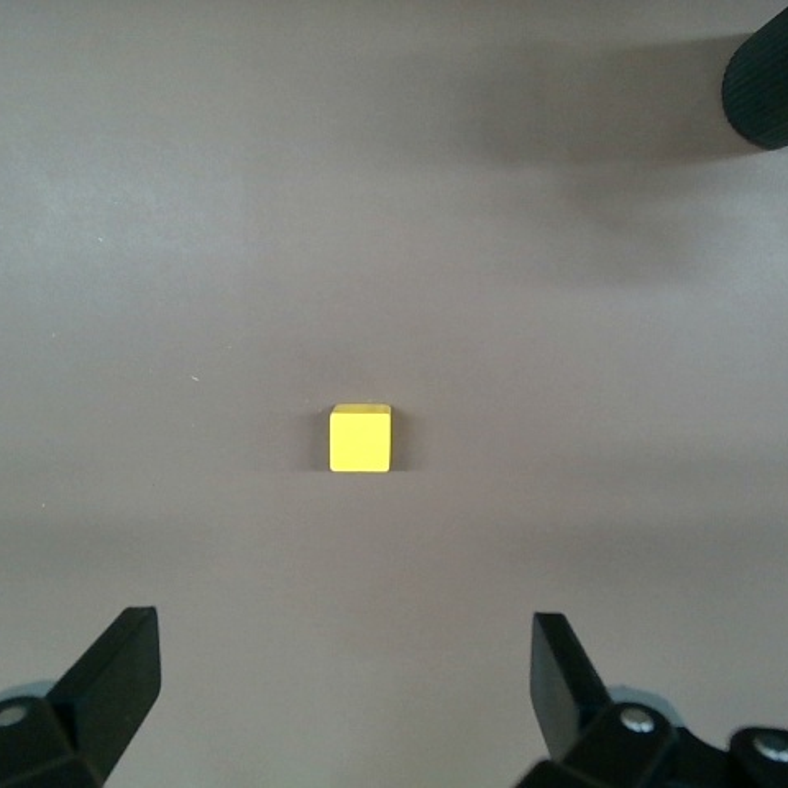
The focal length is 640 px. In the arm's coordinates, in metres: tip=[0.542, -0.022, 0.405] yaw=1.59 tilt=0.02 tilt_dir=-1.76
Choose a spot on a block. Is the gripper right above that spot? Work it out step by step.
Block: at (360, 437)
Spot straight below the gripper: (385, 421)
Error right in the picture ≈ -0.020 m
Error up in the picture ≈ -0.013 m
Picture right, in the arm's axes = (cos(yaw), sin(yaw)) = (cos(1.59), sin(1.59)) = (-0.019, 1.000)
Picture up, in the arm's axes = (-sin(yaw), cos(yaw)) = (-1.000, -0.019)
Move = error right * picture right + error up * picture up = -0.020 * (-0.019, 1.000) + (-0.013) * (-1.000, -0.019) = (0.013, -0.020) m
Target = tip + move = (0.542, -0.022) + (0.013, -0.020) = (0.555, -0.042) m
Length of the move = sqrt(0.013^2 + (-0.020)^2) = 0.024 m
Lined up (within 0.02 m)? 0.024 >= 0.02, so no
